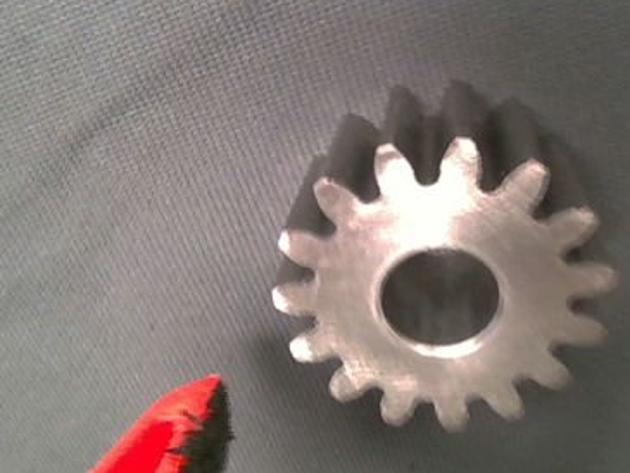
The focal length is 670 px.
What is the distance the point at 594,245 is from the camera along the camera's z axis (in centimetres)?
10.1

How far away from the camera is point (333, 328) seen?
0.280 ft

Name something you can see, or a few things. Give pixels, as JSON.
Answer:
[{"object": "shiny toothed steel spur gear", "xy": [439, 280]}]

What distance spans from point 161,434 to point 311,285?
0.085ft

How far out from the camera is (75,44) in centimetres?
9.8

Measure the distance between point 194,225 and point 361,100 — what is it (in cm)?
3.4

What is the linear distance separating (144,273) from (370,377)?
4.7 centimetres

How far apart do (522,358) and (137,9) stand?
0.230ft

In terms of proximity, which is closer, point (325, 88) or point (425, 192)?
point (425, 192)

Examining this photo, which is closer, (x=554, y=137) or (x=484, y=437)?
(x=554, y=137)

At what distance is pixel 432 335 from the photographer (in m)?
0.086

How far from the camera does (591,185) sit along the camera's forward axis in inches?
3.81

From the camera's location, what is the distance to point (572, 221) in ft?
0.243

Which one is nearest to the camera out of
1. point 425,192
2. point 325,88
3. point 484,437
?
point 425,192

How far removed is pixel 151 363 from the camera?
0.411 ft

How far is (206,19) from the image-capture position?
94 millimetres

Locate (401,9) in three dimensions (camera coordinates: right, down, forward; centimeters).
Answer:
(1.2, -3.1, 8.9)

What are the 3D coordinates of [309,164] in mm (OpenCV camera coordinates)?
(-1, -11, 102)
